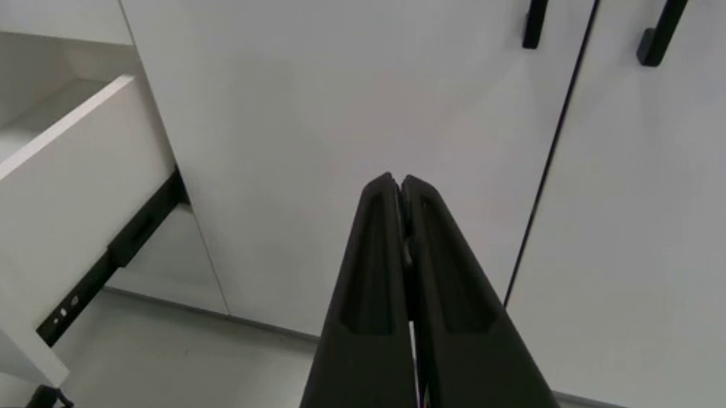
Input: Depth estimate for the cabinet doors at pixel column 386, row 73, please.
Output: About 37.9 centimetres
Input: What is the depth value of point column 26, row 169?
Output: About 38.9 centimetres
Input: Tell me the distance from the viewpoint to point column 23, row 278.
Output: About 40.3 centimetres
Input: Tell me the distance from the viewpoint to point column 86, row 386.
Output: About 76.2 centimetres
Input: Figure out whether point column 298, row 199 or point column 657, row 214 is nearer the camera.
Output: Point column 657, row 214
Input: Which is further off, point column 604, row 50 or point column 494, row 121?
Output: Point column 494, row 121
